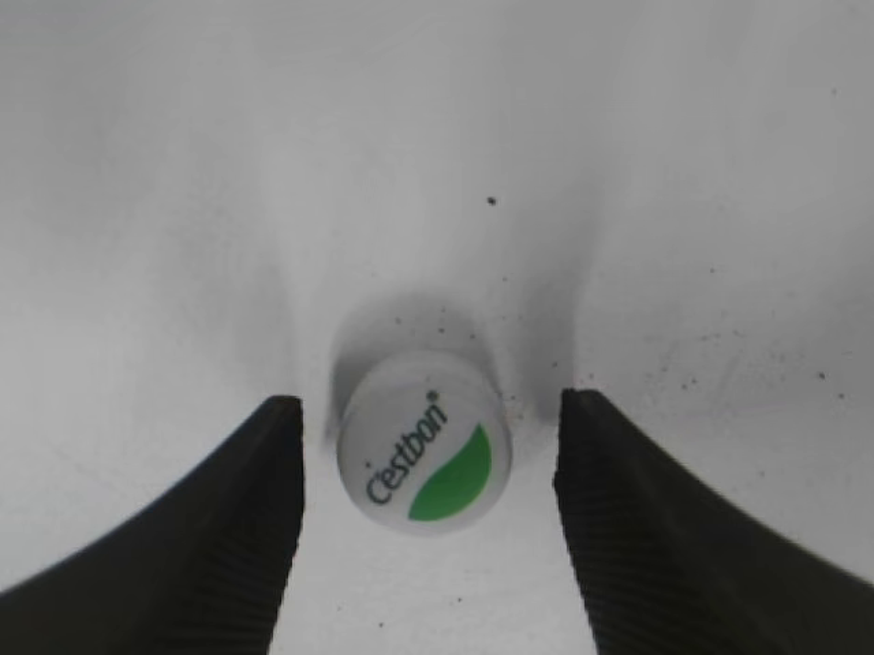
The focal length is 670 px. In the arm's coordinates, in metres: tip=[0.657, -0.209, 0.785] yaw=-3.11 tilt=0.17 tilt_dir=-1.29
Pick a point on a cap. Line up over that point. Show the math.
Cap: at (426, 460)
Where the gripper would land: (433, 443)
Gap right in the picture ≈ -0.001 m
Gap up in the picture ≈ 0.001 m
Picture right, in the arm's axes = (cos(yaw), sin(yaw)) = (cos(-3.11), sin(-3.11)) = (-1.000, -0.032)
Picture up, in the arm's axes = (-sin(yaw), cos(yaw)) = (0.032, -1.000)
Move = gap right × picture right + gap up × picture up = -0.001 × (-1.000, -0.032) + 0.001 × (0.032, -1.000) = (0.001, -0.001) m
Goal = tip + move = (0.657, -0.209) + (0.001, -0.001) = (0.658, -0.210) m
Distance to move = √(0.001² + (-0.001)²) = 0.001 m
Already lined up (within 0.02 m)? 0.001 < 0.02, so yes
